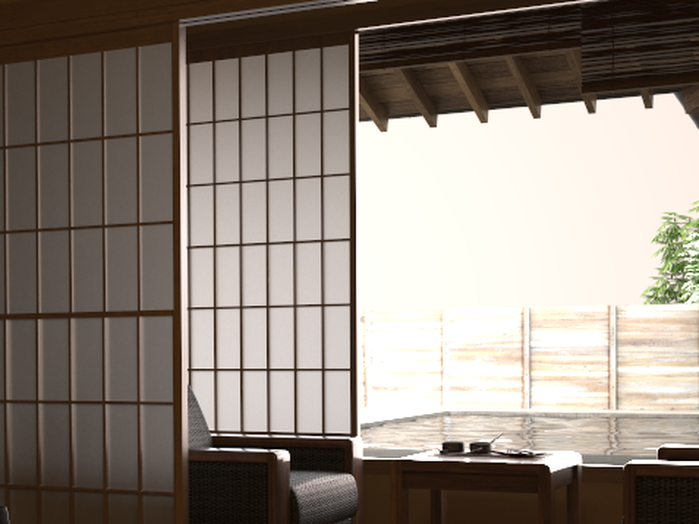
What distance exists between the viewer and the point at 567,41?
5.56 metres

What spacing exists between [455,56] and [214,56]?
3.68 feet

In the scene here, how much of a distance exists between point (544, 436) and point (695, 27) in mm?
3406

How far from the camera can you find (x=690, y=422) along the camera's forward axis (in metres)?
9.74

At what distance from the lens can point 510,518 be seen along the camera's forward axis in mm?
5438

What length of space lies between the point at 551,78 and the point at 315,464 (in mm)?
2864

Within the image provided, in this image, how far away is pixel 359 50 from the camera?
231 inches

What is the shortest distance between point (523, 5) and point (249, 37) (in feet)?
4.05

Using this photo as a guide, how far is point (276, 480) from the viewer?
172 inches

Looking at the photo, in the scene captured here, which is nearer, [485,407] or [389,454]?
[389,454]

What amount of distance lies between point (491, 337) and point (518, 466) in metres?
7.49

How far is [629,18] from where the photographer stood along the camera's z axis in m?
5.48

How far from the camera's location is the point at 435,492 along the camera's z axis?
192 inches

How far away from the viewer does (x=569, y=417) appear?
10612 mm

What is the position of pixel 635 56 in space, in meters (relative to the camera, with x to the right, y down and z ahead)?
(1.13, -0.81, 5.46)

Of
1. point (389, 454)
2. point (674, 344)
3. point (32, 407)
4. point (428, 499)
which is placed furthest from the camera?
point (674, 344)

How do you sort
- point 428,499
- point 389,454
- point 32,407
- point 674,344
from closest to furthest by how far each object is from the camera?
point 428,499, point 389,454, point 32,407, point 674,344

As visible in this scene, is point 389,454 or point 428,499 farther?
point 389,454

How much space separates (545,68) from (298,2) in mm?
3126

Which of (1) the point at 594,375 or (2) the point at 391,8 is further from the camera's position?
(1) the point at 594,375

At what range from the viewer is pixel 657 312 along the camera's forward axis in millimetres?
11291

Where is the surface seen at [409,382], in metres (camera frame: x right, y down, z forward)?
(0.54, 1.11, 11.99)

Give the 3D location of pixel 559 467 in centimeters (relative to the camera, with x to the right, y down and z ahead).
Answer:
(69, 69, 439)
